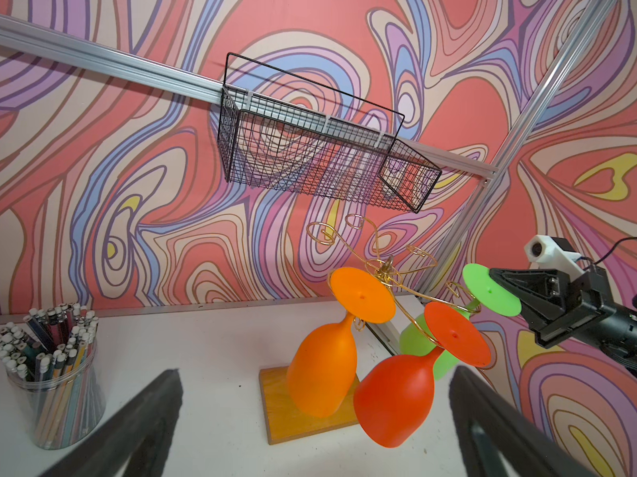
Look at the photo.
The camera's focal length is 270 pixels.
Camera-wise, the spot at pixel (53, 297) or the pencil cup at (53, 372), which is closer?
The pencil cup at (53, 372)

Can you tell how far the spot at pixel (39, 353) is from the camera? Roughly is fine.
296 millimeters

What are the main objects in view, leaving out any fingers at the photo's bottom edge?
Pencils in a cup, wire basket, plastic wine glasses, metal rack, wooden block, robot gripper

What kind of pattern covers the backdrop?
Colourful psychedelic swirls

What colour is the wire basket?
The wire basket is black.

